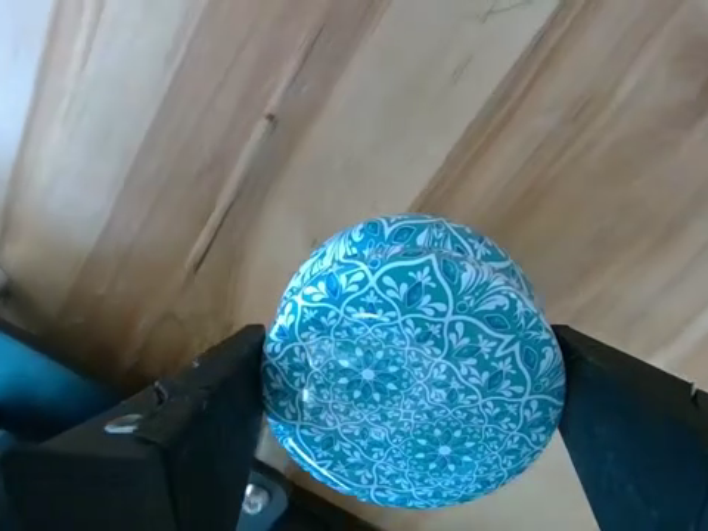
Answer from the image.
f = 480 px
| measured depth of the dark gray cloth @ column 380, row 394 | not in this picture |
